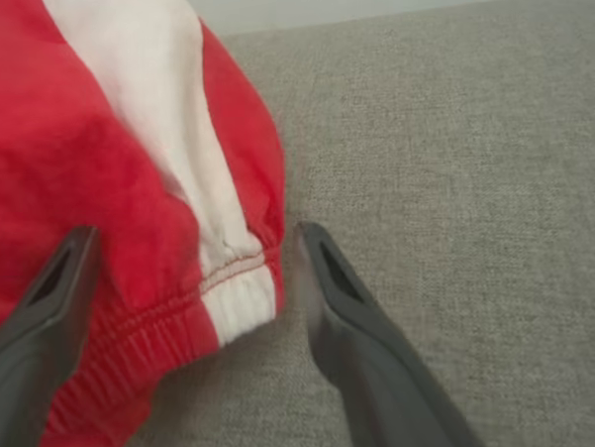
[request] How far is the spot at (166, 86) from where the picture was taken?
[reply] around 0.107 metres
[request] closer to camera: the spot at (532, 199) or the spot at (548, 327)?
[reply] the spot at (548, 327)
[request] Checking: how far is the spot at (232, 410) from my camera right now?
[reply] around 0.122 metres
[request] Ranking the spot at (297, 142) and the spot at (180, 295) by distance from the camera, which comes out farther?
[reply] the spot at (297, 142)
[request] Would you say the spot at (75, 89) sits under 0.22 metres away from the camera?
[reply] yes
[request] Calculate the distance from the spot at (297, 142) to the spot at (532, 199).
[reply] around 0.080 metres
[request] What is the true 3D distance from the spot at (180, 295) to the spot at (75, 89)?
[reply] around 0.050 metres
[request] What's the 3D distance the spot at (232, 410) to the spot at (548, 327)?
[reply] around 0.078 metres
